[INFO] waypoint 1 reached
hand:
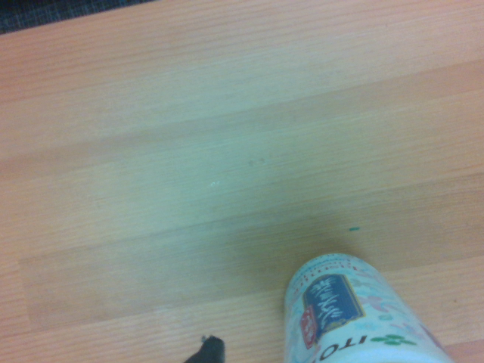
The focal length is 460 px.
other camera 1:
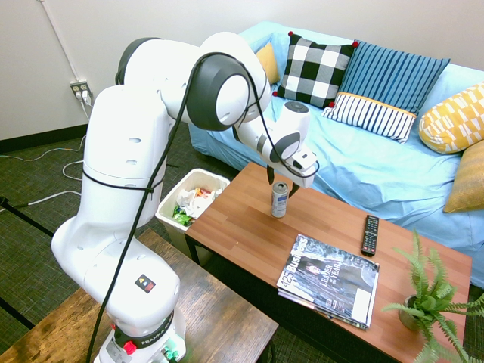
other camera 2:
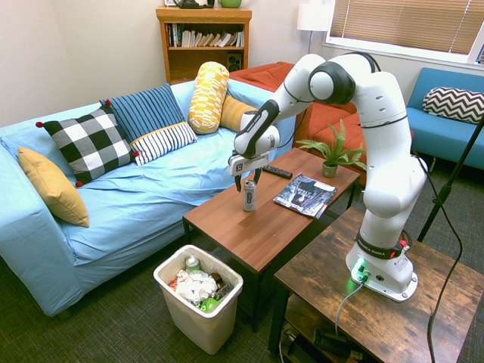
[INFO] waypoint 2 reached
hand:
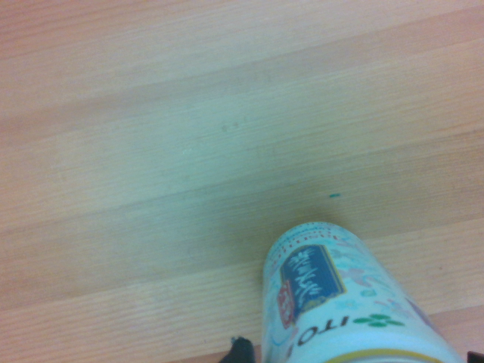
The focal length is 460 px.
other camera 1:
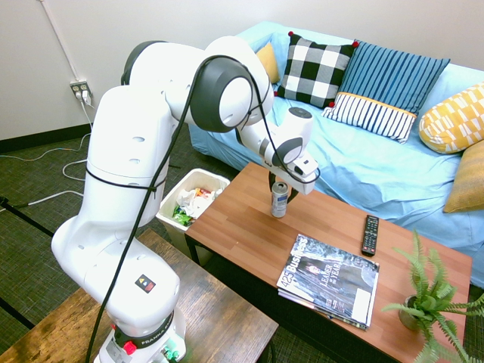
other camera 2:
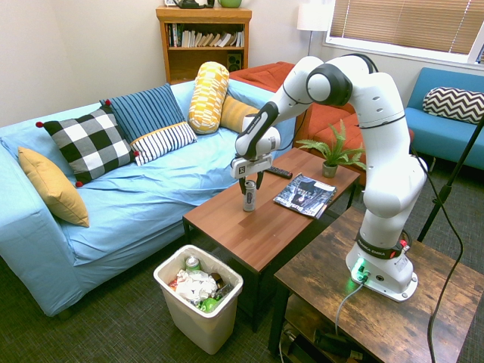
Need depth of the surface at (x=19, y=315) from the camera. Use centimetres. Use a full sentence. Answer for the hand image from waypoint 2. Measured from the camera, the surface at (x=19, y=315) is 24 cm away.
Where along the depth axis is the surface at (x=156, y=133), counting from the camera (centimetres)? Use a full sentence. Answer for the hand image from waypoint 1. The z-distance from the camera to the surface at (x=156, y=133) is 25 cm.
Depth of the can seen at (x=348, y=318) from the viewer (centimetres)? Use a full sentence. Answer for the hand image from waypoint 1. In camera coordinates, the can seen at (x=348, y=318) has a depth of 16 cm.
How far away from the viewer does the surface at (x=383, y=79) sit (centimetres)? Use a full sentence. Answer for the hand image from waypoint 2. Relative to the camera, the surface at (x=383, y=79) sits at a depth of 22 cm.
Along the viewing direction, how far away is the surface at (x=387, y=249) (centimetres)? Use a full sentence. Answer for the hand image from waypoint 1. Along the camera's viewing axis, the surface at (x=387, y=249) is 24 cm out.
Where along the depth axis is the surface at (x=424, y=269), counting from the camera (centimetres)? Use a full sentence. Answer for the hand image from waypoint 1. The camera is separated from the surface at (x=424, y=269) by 24 cm.
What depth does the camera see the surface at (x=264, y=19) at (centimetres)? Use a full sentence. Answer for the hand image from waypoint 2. The surface at (x=264, y=19) has a depth from the camera of 22 cm.
